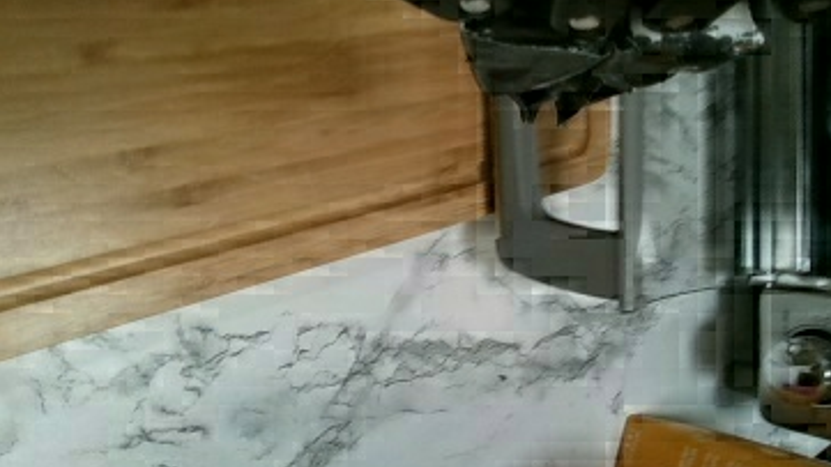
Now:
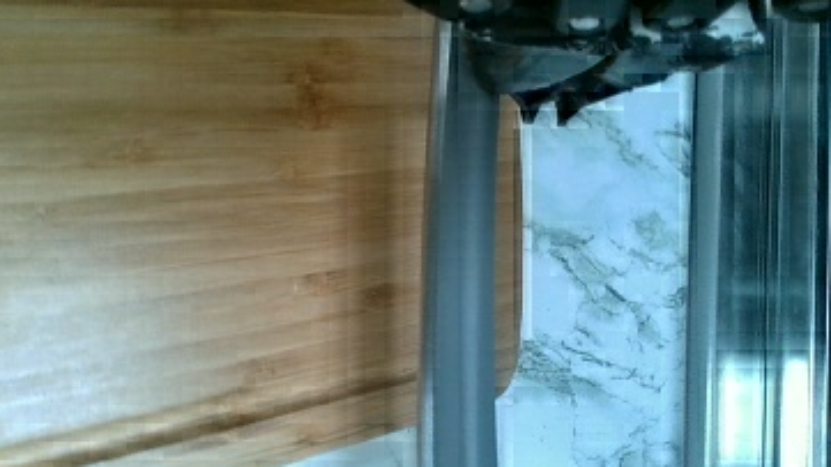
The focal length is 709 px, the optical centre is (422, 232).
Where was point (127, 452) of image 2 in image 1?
[395, 205]
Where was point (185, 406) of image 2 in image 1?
[424, 176]
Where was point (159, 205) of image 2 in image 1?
[399, 38]
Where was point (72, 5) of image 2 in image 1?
out of view
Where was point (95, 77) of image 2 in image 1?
out of view
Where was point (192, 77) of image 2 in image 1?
out of view
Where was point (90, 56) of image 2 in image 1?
out of view
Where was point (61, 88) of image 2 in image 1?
out of view
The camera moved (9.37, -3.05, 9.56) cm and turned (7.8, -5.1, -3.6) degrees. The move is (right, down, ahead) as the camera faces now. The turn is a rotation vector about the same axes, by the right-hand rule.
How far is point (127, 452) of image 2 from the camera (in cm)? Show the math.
In image 1: (395, 205)
Lens distortion: small
Without the rotation = (395, 205) rotated by (-7.8, 5.1, 3.6) degrees = (457, 302)
Parallax in x = 457 - 127 = 330 px
Pixels from centre = 457 - 422 = 35 px
Depth = (focal length · move right - pixels from centre · move ahead) / parallax = (709 · 9.37 - 35 · 9.56) / 330 = (6643.33 - 334.6) / 330 = 6308.73 / 330 = 19.1 cm
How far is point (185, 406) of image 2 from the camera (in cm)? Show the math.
In image 1: (424, 176)
Lens distortion: small
Without the rotation = (424, 176) rotated by (-7.8, 5.1, 3.6) degrees = (488, 275)
Parallax in x = 488 - 185 = 303 px
Pixels from centre = 488 - 422 = 66 px
Depth = (focal length · move right - pixels from centre · move ahead) / parallax = (709 · 9.37 - 66 · 9.56) / 303 = (6643.33 - 630.96) / 303 = 6012.37 / 303 = 19.8 cm
